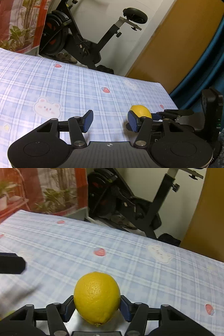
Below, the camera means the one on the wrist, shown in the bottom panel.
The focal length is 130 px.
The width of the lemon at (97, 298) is 5.0 centimetres.
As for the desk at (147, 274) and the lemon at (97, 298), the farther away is the desk.
